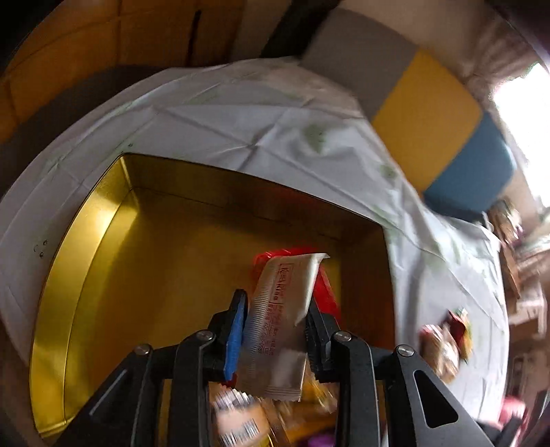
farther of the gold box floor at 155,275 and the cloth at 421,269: cloth
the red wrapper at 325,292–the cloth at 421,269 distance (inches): 7.6
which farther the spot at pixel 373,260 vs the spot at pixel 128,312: spot at pixel 373,260
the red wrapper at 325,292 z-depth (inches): 7.2
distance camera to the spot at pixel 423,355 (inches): 7.5
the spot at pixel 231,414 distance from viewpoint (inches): 3.7
